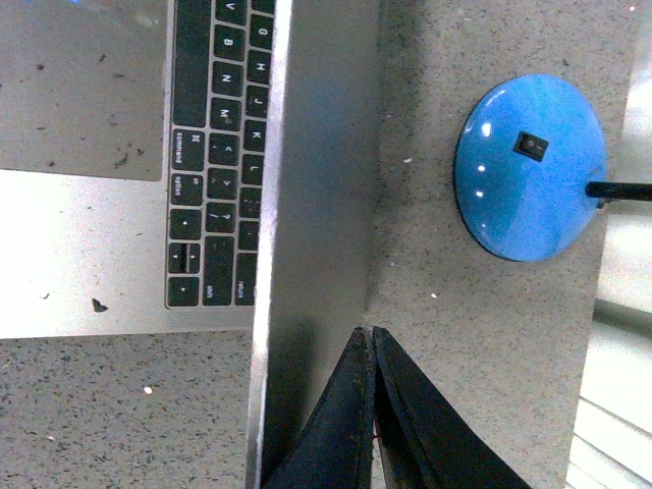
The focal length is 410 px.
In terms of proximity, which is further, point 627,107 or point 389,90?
point 627,107

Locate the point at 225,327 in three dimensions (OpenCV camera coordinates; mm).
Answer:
(-60, 46, 240)

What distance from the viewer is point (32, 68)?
7.63 inches

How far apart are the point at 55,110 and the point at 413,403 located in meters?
0.219

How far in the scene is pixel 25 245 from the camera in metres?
0.202

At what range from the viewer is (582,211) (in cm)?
31.1

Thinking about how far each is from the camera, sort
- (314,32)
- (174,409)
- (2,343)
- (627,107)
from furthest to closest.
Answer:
(627,107) → (174,409) → (2,343) → (314,32)

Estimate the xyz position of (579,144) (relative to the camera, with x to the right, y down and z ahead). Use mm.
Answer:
(187, -78, 298)

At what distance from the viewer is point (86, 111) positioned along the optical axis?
203mm

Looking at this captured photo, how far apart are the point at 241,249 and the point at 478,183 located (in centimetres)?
16.8

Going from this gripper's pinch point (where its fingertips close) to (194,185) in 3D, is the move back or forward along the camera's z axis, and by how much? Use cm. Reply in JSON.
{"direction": "forward", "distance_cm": 12.2}

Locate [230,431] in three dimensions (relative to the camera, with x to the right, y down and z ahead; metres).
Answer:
(-0.061, 0.116, 0.258)

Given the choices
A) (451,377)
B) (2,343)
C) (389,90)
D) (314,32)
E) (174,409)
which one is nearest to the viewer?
(314,32)

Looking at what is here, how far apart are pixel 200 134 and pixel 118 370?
5.55 inches

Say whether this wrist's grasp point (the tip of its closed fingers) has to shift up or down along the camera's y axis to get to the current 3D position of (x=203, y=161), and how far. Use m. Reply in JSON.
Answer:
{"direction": "up", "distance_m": 0.071}

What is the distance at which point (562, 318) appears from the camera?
1.147ft

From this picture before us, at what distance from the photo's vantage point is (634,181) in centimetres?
34.7

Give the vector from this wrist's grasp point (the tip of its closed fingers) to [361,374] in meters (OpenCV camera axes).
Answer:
(-0.001, 0.002, -0.022)

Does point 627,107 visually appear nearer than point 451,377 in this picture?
No

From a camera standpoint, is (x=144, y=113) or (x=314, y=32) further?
(x=144, y=113)

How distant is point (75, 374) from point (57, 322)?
1.31 inches

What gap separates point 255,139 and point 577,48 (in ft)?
0.887

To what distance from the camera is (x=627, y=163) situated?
34.9 cm

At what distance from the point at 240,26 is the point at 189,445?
0.815ft

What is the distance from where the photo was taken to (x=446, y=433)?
0.065 metres

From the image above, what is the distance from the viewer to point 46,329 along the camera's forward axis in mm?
209

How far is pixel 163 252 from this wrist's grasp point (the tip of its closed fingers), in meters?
0.158
